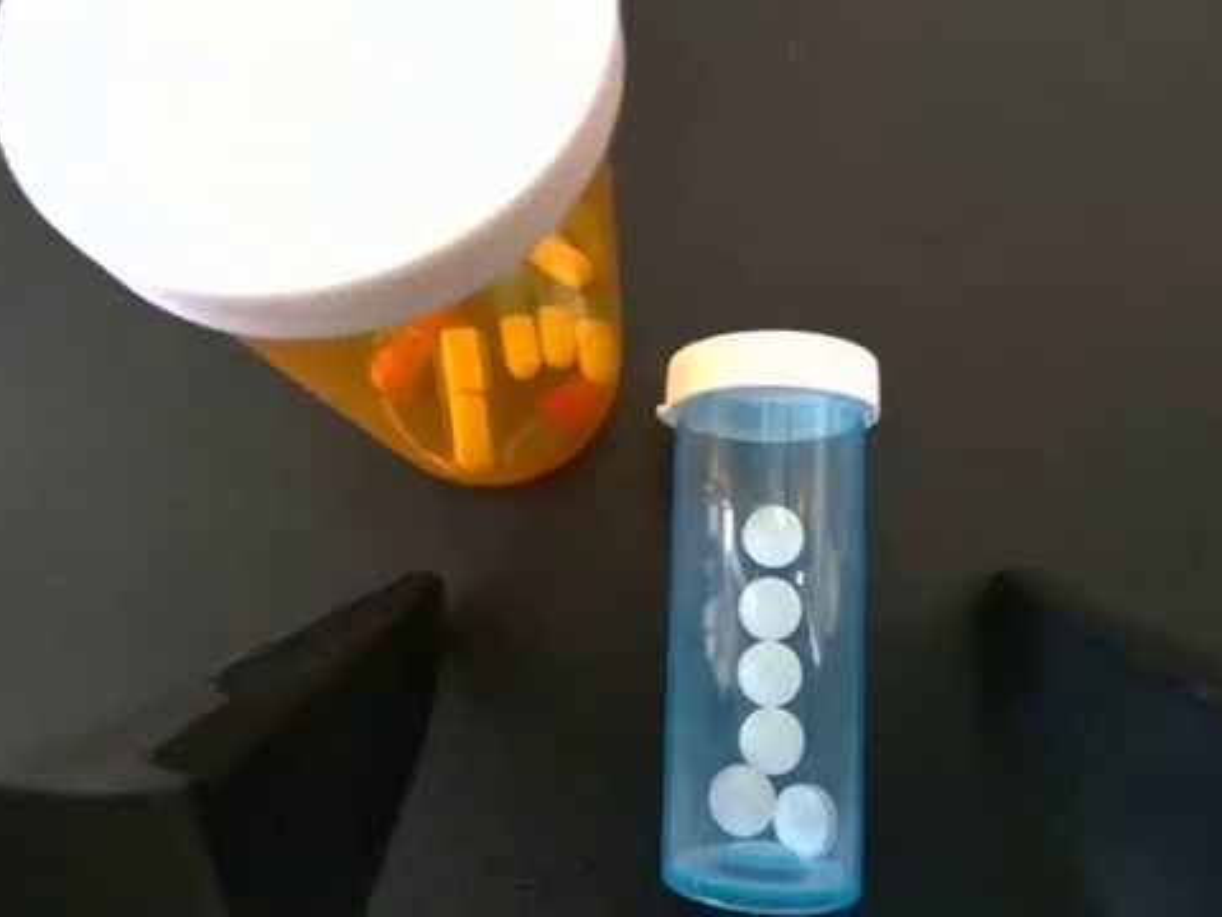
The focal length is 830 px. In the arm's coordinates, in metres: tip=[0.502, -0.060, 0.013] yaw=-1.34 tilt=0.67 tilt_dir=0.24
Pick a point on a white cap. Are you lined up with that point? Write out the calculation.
White cap: pixel (803, 360)
Where the gripper would land, going straight down: (720, 608)
Offset right in the image ≈ 0.007 m
Offset up in the image ≈ 0.022 m
Image right, in the arm's axes = (cos(yaw), sin(yaw)) = (cos(-1.34), sin(-1.34)) = (0.229, -0.973)
Image up, in the arm's axes = (-sin(yaw), cos(yaw)) = (0.973, 0.229)
Move = offset right × image right + offset up × image up = 0.007 × (0.229, -0.973) + 0.022 × (0.973, 0.229) = (0.023, -0.002) m
New position = tip + move = (0.502, -0.060) + (0.023, -0.002) = (0.525, -0.062) m
Distance to move = √(0.023² + (-0.002)²) = 0.023 m
Lined up (within 0.02 m)? 0.023 ≥ 0.02, so no
